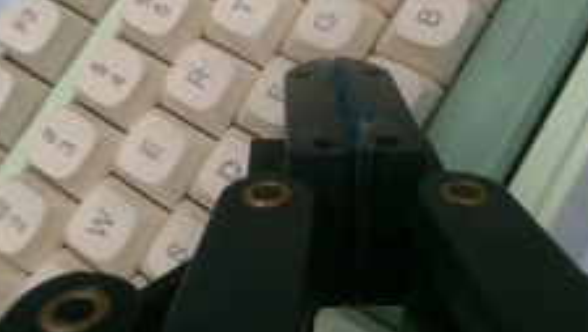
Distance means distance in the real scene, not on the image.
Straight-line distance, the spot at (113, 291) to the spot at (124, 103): 0.108 m.
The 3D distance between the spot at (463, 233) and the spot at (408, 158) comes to 0.019 m.
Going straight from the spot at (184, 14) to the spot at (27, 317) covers 0.122 m.
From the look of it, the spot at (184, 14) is 0.167 m from the camera.
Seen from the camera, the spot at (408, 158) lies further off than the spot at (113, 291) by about 0.023 m.
